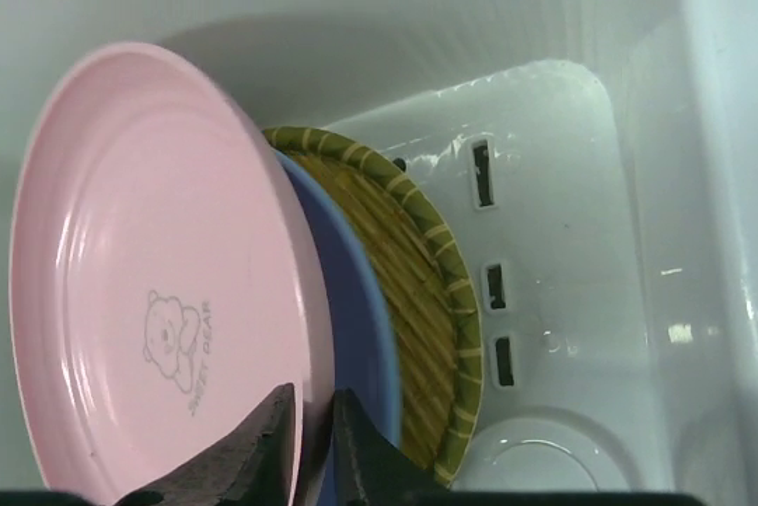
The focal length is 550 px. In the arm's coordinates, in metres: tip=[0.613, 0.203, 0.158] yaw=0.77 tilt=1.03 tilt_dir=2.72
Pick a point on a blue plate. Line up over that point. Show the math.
Blue plate: at (356, 321)
Where the gripper would land: (394, 390)
Offset right in the image: about 0.004 m
Offset up in the image: about 0.023 m
Image right, in the arm's axes = (cos(yaw), sin(yaw)) = (cos(0.77), sin(0.77)) = (0.718, 0.696)
Image up, in the arm's axes = (-sin(yaw), cos(yaw)) = (-0.696, 0.718)
Move = offset right * image right + offset up * image up = 0.004 * (0.718, 0.696) + 0.023 * (-0.696, 0.718) = (-0.013, 0.019) m
Target = tip + move = (0.613, 0.203) + (-0.013, 0.019) = (0.600, 0.222) m
Distance to move = sqrt((-0.013)^2 + 0.019^2) = 0.023 m
Lined up before moving (within 0.02 m)? 0.023 >= 0.02, so no
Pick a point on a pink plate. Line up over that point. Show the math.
Pink plate: at (153, 265)
Where the gripper would land: (394, 390)
Offset right in the image: about -0.075 m
Offset up in the image: about 0.045 m
Image right, in the arm's axes = (cos(yaw), sin(yaw)) = (cos(0.77), sin(0.77)) = (0.718, 0.696)
Image up, in the arm's axes = (-sin(yaw), cos(yaw)) = (-0.696, 0.718)
Move = offset right * image right + offset up * image up = -0.075 * (0.718, 0.696) + 0.045 * (-0.696, 0.718) = (-0.085, -0.020) m
Target = tip + move = (0.613, 0.203) + (-0.085, -0.020) = (0.528, 0.183) m
Distance to move = sqrt((-0.085)^2 + (-0.020)^2) = 0.087 m
Lined up before moving (within 0.02 m)? 0.087 >= 0.02, so no
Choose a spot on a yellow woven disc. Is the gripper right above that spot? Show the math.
Yellow woven disc: at (426, 279)
Where the gripper would land: (394, 390)
Offset right in the image: about 0.011 m
Offset up in the image: about 0.039 m
Image right, in the arm's axes = (cos(yaw), sin(yaw)) = (cos(0.77), sin(0.77)) = (0.718, 0.696)
Image up, in the arm's axes = (-sin(yaw), cos(yaw)) = (-0.696, 0.718)
Move = offset right * image right + offset up * image up = 0.011 * (0.718, 0.696) + 0.039 * (-0.696, 0.718) = (-0.019, 0.036) m
Target = tip + move = (0.613, 0.203) + (-0.019, 0.036) = (0.594, 0.239) m
Distance to move = sqrt((-0.019)^2 + 0.036^2) = 0.041 m
Lined up (within 0.02 m)? 0.041 >= 0.02, so no
